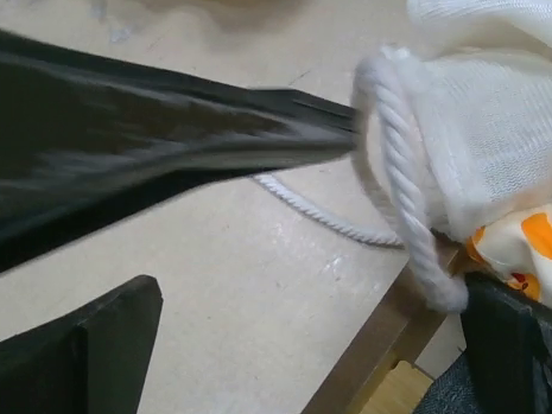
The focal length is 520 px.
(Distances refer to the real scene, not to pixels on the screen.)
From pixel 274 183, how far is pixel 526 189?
16.9 cm

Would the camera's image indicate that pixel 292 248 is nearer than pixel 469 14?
No

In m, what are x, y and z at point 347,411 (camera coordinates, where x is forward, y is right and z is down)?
(0.134, 0.019, 0.054)

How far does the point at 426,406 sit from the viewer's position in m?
0.136

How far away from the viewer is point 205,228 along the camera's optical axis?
0.932ft

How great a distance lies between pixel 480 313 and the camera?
126 mm

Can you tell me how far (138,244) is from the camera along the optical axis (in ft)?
0.985

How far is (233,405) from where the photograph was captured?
0.814ft

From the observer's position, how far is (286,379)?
24.1 cm

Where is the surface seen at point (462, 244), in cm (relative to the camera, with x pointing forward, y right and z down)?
(12.4, 4.6, 0.9)

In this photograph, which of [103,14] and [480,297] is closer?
[480,297]

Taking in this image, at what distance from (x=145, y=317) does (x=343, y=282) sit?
12.4 centimetres

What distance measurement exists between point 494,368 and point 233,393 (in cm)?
16.0

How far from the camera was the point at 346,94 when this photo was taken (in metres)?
0.272

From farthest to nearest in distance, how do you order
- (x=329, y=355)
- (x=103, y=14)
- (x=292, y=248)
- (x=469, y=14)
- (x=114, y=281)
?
(x=103, y=14), (x=114, y=281), (x=292, y=248), (x=329, y=355), (x=469, y=14)

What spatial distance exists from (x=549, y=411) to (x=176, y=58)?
29.8 centimetres

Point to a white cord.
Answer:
[401, 188]

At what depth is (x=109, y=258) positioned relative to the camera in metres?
0.306
